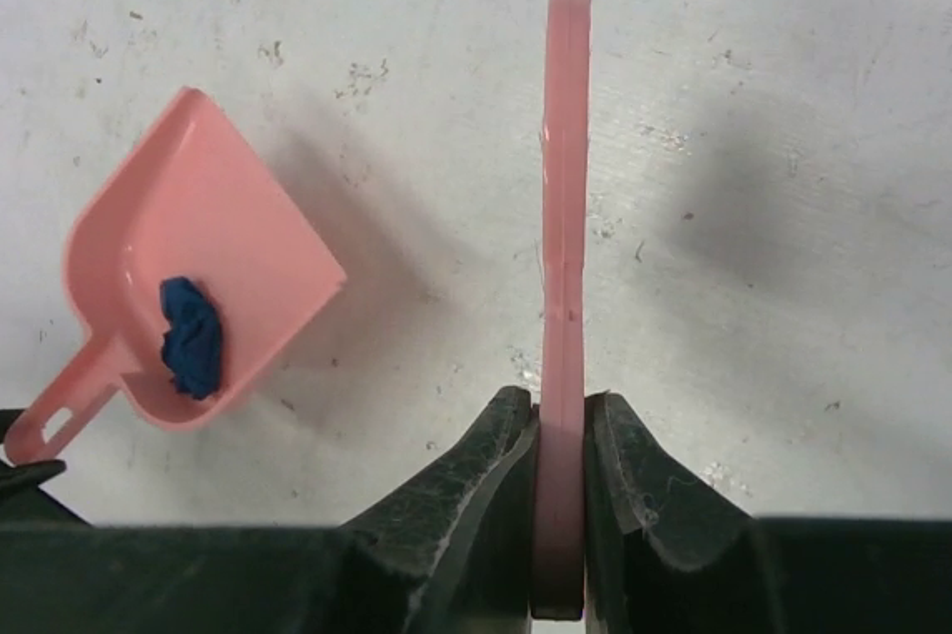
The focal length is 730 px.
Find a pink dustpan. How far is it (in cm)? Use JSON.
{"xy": [193, 217], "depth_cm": 37.7}
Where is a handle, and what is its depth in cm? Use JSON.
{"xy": [77, 393], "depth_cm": 36.9}
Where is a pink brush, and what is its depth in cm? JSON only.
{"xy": [556, 559], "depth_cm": 12.0}
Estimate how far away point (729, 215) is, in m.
0.329
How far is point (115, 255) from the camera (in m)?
0.389
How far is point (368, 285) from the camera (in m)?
0.407
